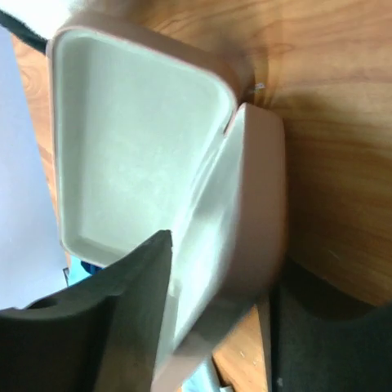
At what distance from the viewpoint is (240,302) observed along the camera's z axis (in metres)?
0.092

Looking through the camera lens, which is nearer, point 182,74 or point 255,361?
point 182,74

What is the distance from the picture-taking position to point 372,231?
0.102 meters

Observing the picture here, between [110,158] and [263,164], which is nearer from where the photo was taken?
[263,164]

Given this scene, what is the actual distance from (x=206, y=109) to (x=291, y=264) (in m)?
0.067

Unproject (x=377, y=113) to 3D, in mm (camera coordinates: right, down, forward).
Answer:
(50, -23, 91)

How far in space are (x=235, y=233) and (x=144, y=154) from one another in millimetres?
90

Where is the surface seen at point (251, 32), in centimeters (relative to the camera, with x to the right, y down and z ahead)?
(2.0, -5.9, 12.4)

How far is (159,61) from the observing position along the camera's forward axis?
121mm

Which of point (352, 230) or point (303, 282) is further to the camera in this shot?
point (352, 230)

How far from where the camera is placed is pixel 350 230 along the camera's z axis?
0.357ft

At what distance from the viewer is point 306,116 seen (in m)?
0.113

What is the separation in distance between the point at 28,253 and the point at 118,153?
634 millimetres

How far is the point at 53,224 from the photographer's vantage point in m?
0.725

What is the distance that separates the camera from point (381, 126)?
9.1cm

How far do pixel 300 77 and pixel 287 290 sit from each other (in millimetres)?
68

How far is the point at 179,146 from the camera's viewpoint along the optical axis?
15.2cm

